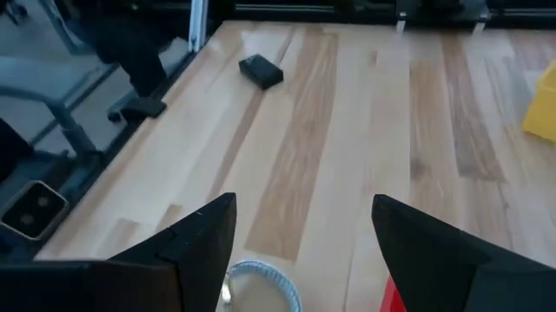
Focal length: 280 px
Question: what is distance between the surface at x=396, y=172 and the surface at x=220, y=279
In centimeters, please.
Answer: 22.9cm

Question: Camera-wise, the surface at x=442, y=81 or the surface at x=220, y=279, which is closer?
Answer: the surface at x=220, y=279

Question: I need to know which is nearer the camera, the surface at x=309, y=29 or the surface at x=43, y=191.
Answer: the surface at x=43, y=191

